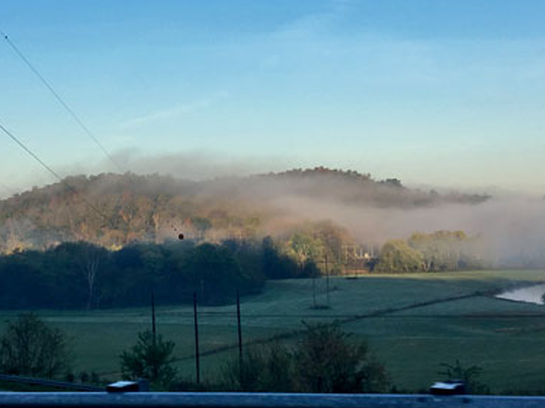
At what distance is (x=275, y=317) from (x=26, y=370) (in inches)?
1107

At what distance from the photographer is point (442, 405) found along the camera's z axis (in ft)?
17.3

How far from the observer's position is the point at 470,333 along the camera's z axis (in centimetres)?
7859

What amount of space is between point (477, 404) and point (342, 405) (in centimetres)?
76

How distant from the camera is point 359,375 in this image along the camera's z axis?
132 feet

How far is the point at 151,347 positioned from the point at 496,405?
49409 mm

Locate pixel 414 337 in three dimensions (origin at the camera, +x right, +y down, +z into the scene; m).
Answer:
(11.16, 10.50, 74.61)

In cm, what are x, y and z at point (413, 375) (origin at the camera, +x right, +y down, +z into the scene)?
(789, 963, 5349)

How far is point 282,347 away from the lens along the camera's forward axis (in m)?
51.4

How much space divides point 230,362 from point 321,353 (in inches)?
351

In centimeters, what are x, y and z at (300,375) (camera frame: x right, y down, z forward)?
(127, 820, 4505)

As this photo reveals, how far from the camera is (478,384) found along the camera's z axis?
46175 mm

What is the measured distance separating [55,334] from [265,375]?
61.7 feet

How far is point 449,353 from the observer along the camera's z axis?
217 feet

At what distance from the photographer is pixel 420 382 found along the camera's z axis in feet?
162

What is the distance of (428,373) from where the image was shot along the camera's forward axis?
54.6 meters

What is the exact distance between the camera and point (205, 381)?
56.5 m
